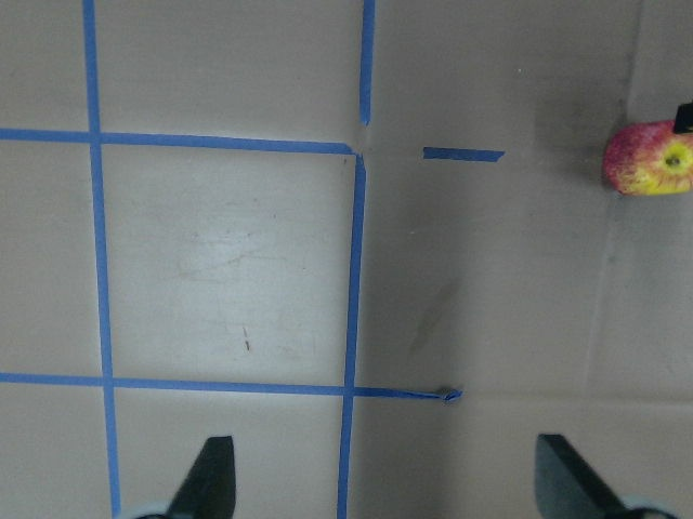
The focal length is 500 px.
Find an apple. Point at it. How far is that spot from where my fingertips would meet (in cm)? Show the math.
Where the fingertips would meet: at (388, 441), depth: about 16.0 cm
Apple: at (648, 159), depth: about 40.3 cm
Forward = object depth - fingertip depth = 40.3 - 16.0 = 24.3 cm
Right of the fingertips: about 22.8 cm
Down from the fingertips: about -13.9 cm
Distance = sqrt(forward^2 + right^2 + down^2) = sqrt(24.3^2 + 22.8^2 + (-13.9)^2) = 36.1 cm
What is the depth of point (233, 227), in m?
0.47
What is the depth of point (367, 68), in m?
0.44
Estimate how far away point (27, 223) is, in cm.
46.7
